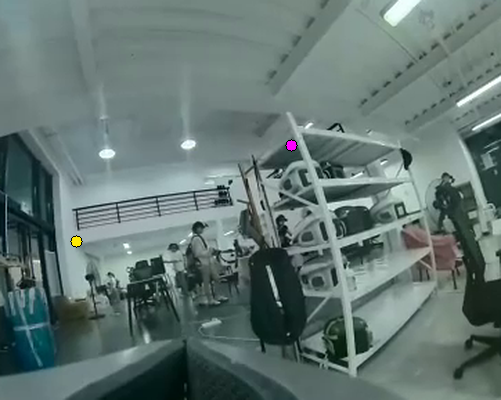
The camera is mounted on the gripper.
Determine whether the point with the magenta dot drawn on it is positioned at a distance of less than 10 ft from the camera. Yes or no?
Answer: Yes.
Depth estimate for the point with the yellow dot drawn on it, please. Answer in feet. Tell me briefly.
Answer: 14.2 ft, roughly.
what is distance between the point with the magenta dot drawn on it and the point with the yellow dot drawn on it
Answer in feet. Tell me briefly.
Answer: Approximately 19.2 ft.
